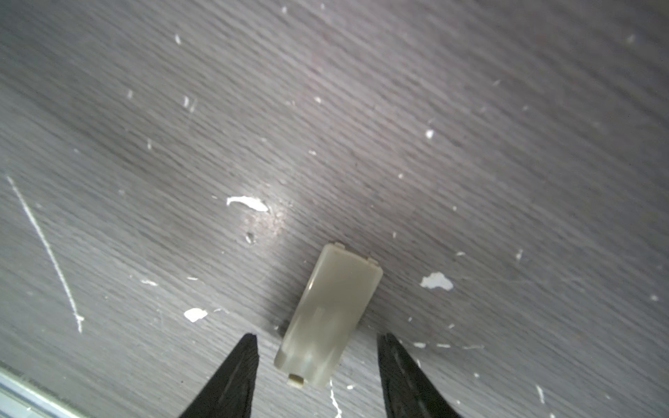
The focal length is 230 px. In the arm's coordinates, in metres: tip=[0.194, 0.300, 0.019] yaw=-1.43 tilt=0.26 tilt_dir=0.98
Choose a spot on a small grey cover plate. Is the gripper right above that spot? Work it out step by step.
Small grey cover plate: pixel (328, 314)
Going straight down, the gripper lands at: (316, 345)
Gap right in the image ≈ 0.004 m
Gap up in the image ≈ 0.013 m
Image right, in the arm's axes = (cos(yaw), sin(yaw)) = (cos(-1.43), sin(-1.43)) = (0.140, -0.990)
Image up, in the arm's axes = (-sin(yaw), cos(yaw)) = (0.990, 0.140)
Move = gap right × image right + gap up × image up = 0.004 × (0.140, -0.990) + 0.013 × (0.990, 0.140) = (0.013, -0.002) m
Goal = tip + move = (0.194, 0.300) + (0.013, -0.002) = (0.207, 0.298) m
Distance to move = √(0.013² + (-0.002)²) = 0.013 m
Lined up (within 0.02 m)? 0.013 < 0.02, so yes
